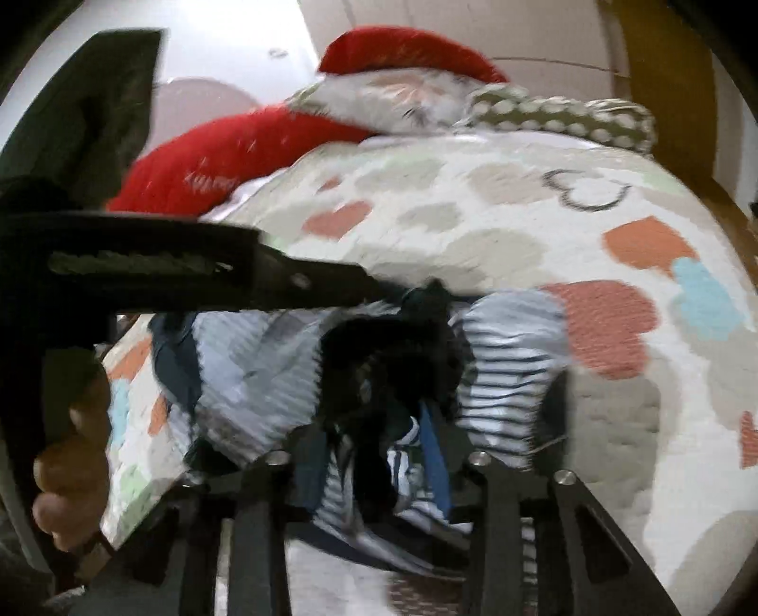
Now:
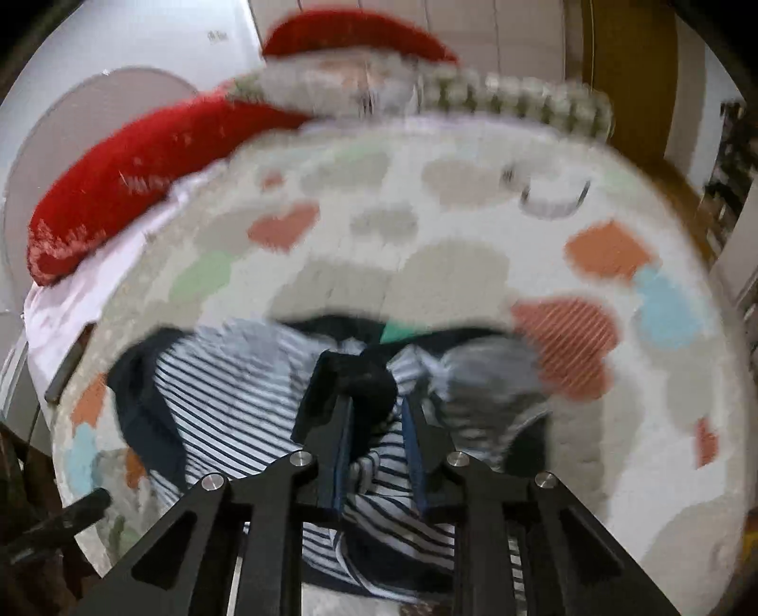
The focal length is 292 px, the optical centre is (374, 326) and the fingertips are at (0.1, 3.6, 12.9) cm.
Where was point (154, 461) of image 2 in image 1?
[182, 405]
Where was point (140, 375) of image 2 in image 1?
[181, 331]
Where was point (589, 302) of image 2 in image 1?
[625, 287]
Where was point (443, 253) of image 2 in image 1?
[483, 242]
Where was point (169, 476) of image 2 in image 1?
[188, 420]
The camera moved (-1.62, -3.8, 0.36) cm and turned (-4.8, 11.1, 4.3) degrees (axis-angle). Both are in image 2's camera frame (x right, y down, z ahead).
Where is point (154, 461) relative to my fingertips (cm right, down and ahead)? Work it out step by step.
Same point in image 1: (182, 405)
Lens distortion: too large to triangulate
Estimated depth: about 14.3 cm
Right of the camera: about -15.3 cm
Down from the camera: about 9.3 cm
From the fingertips = (right, down, depth) - fingertips = (-15.3, 9.3, 14.3) - (0.1, 3.6, 12.9) = (-15.4, 5.7, 1.4) cm
Between the fingers? no
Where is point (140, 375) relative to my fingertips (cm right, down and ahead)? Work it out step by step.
Same point in image 1: (181, 331)
Lens distortion: too large to triangulate
Estimated depth: about 16.3 cm
Right of the camera: about -17.4 cm
Down from the camera: about 3.6 cm
From the fingertips = (right, down, depth) - fingertips = (-17.4, 3.6, 16.3) - (0.1, 3.6, 12.9) = (-17.5, 0.0, 3.4) cm
Between the fingers? no
